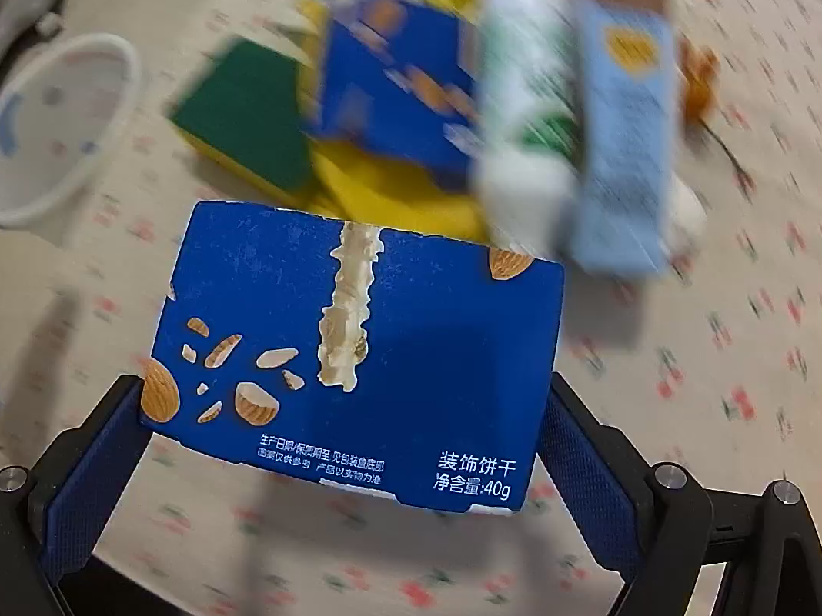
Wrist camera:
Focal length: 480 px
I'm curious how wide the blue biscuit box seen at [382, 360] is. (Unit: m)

0.055 m

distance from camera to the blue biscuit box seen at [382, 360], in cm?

9.4 cm

